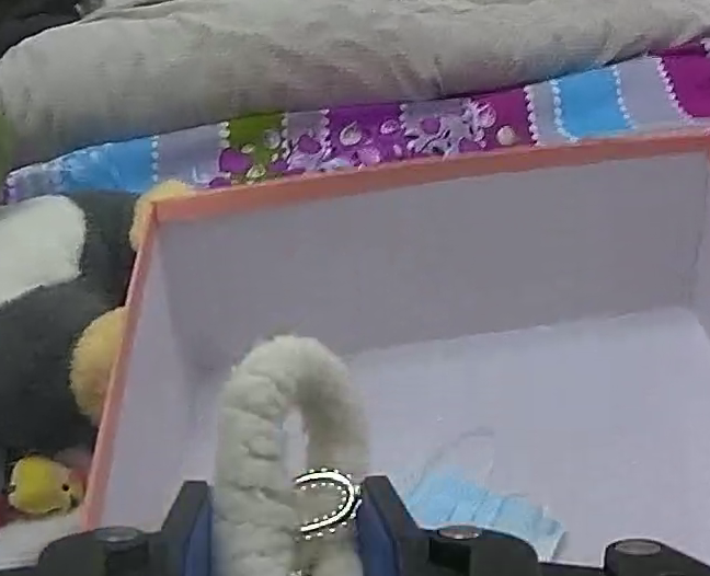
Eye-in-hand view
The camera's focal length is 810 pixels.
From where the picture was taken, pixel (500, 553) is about 9.4 cm away.
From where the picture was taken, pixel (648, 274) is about 46.1 cm away.
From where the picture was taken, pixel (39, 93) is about 62.4 cm away.
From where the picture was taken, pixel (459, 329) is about 47.5 cm away.
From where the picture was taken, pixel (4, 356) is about 36.7 cm away.
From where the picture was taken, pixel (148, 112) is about 63.9 cm away.
